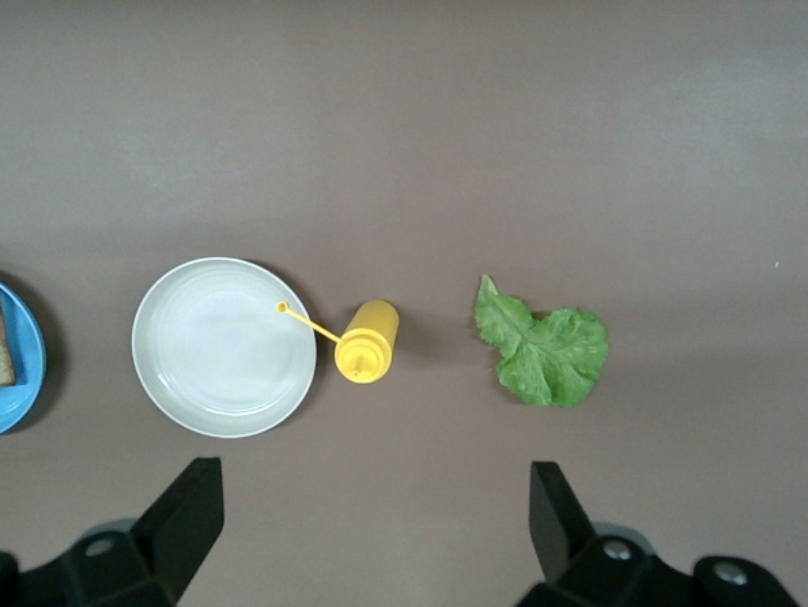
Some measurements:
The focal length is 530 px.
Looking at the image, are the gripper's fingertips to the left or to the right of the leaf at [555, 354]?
left
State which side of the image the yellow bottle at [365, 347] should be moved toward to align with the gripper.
right
